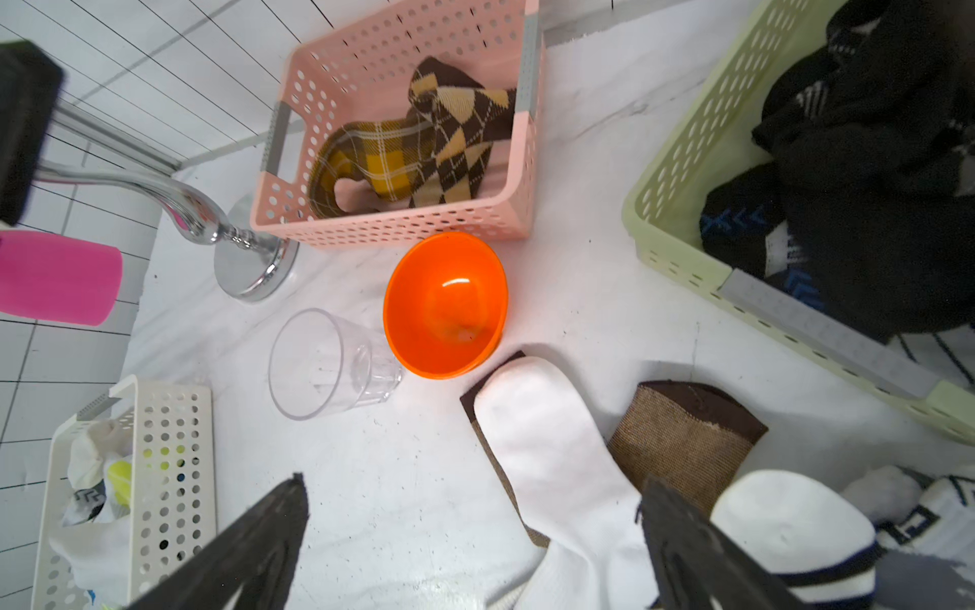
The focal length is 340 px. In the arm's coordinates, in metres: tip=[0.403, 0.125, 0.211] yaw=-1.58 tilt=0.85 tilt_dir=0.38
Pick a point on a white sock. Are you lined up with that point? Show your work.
White sock: at (548, 438)
Spot straight below the gripper: (572, 452)
Offset right in the picture ≈ -0.018 m
Offset up in the picture ≈ 0.008 m
Picture right, in the arm's axes = (cos(yaw), sin(yaw)) = (cos(-1.58), sin(-1.58)) = (-0.009, -1.000)
Picture up, in the arm's axes = (-sin(yaw), cos(yaw)) = (1.000, -0.009)
Move = offset right × picture right + offset up × picture up = -0.018 × (-0.009, -1.000) + 0.008 × (1.000, -0.009) = (0.008, 0.018) m
New position = tip + move = (0.403, 0.125) + (0.008, 0.018) = (0.411, 0.143) m
Distance to move = √(0.008² + 0.018²) = 0.01970 m
Lined up (within 0.02 m)? 0.01970 < 0.02, so yes
